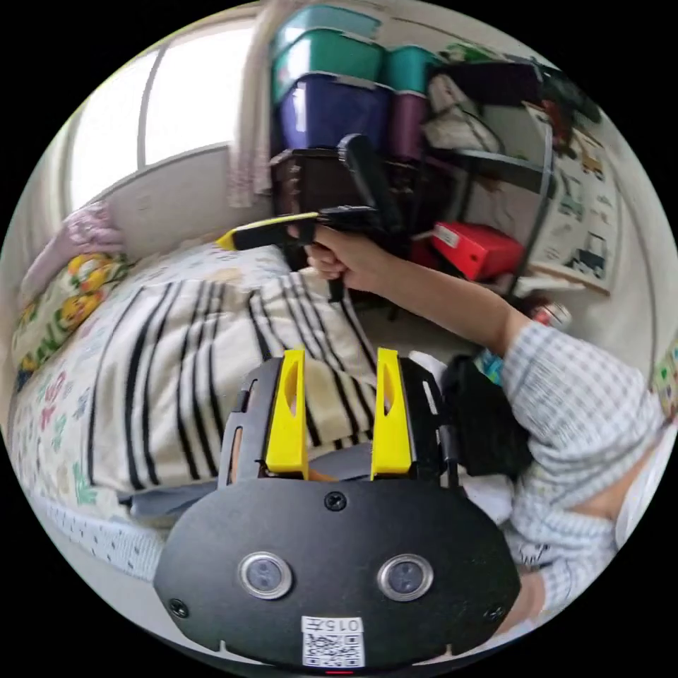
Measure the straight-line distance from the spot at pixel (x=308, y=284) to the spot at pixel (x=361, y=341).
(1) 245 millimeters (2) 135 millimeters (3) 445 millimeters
(2) 135 millimeters
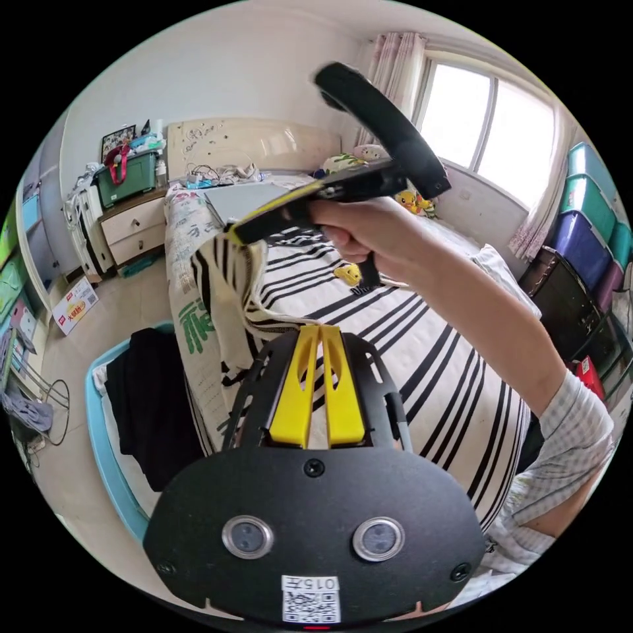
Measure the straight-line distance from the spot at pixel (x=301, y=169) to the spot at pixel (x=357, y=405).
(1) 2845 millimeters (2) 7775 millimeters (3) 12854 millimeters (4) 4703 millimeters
(1) 2845 millimeters
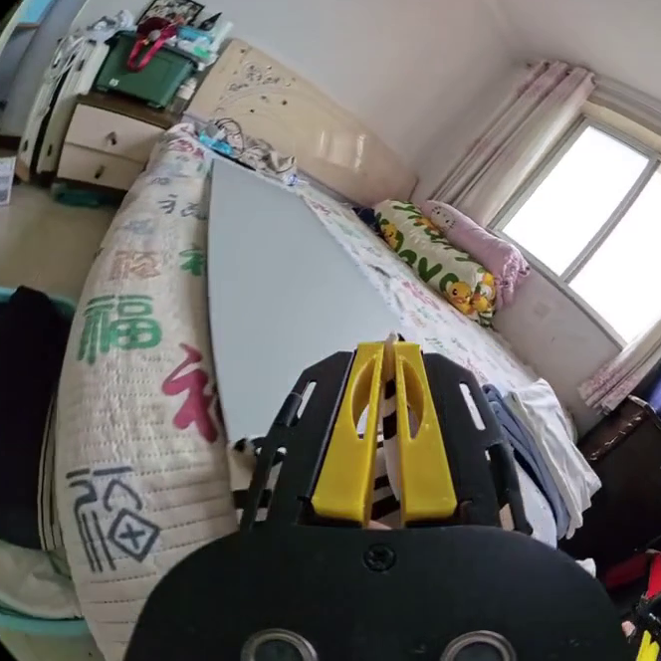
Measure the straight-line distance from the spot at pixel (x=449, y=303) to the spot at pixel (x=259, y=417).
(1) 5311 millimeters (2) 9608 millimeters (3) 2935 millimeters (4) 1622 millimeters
(4) 1622 millimeters
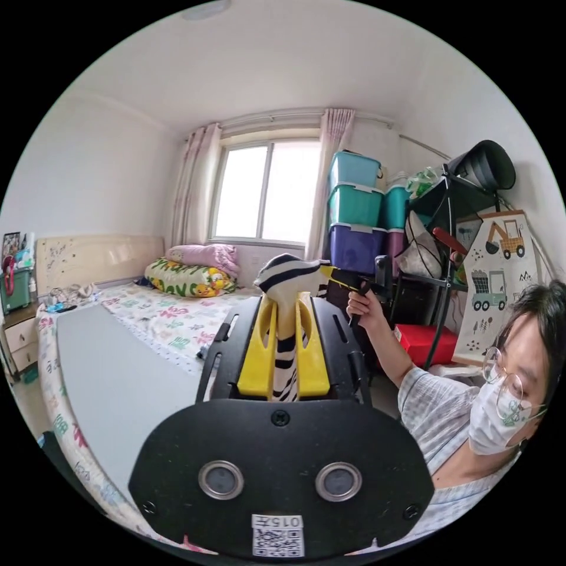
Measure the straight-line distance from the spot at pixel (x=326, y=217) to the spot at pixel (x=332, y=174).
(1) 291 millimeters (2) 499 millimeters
(2) 499 millimeters
